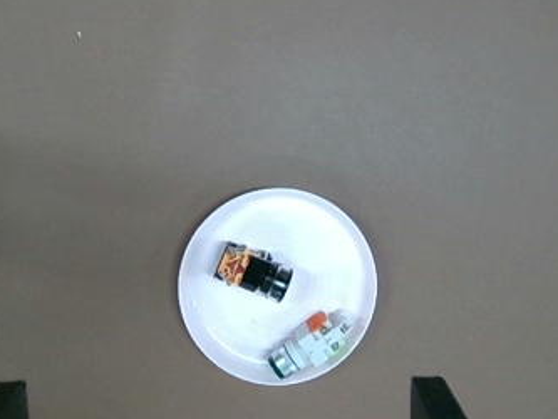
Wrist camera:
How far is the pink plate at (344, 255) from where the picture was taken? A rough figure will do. ~62 centimeters.
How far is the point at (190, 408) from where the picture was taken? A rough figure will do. ~63 centimeters.
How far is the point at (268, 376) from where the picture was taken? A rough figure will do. ~62 centimeters.
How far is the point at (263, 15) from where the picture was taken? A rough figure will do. ~60 centimeters.
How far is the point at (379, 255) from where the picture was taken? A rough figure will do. ~63 centimeters.
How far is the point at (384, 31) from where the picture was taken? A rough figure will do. ~61 centimeters.
